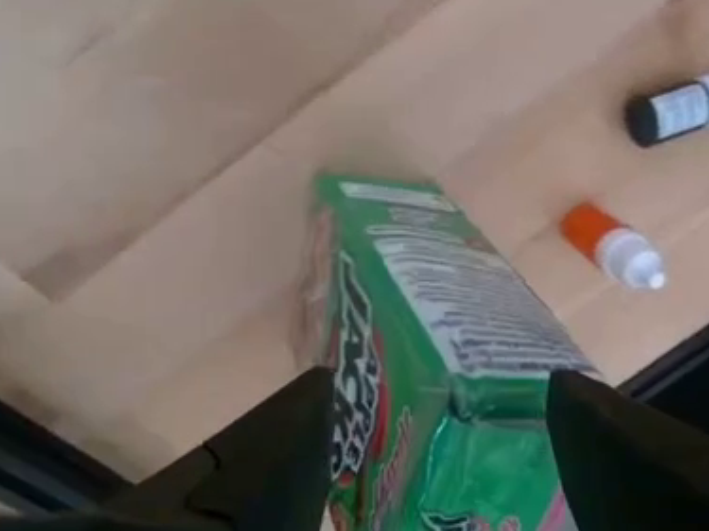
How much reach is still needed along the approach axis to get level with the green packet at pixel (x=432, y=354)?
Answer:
Around 1.0 cm
